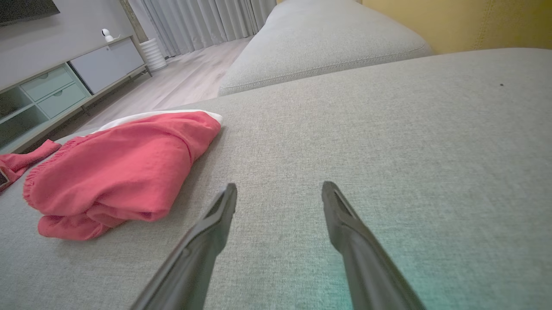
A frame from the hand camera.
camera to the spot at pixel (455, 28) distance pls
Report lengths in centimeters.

About 43.5 cm.

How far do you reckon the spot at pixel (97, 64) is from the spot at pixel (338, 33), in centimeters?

About 244.6 cm.

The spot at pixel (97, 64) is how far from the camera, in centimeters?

About 197.0 cm.

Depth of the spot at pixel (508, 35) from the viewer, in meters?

About 0.368 m.

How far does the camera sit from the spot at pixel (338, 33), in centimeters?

About 56.2 cm.

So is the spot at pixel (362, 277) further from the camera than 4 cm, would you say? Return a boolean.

True

